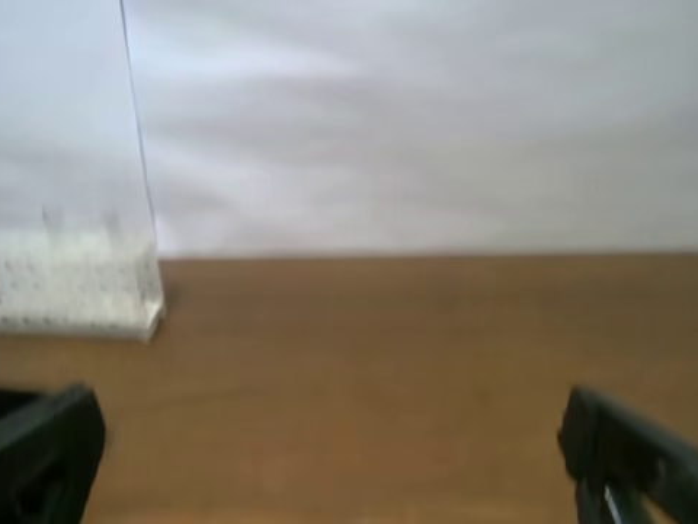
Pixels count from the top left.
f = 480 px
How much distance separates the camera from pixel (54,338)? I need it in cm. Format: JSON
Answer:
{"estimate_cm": 46}
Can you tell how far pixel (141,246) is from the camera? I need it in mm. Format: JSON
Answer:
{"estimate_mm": 444}
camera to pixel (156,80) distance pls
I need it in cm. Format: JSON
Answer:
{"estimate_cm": 52}
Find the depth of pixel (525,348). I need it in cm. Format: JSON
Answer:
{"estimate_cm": 46}
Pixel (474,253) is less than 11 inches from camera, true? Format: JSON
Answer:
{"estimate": false}
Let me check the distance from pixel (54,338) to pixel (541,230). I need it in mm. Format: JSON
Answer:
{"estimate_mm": 594}
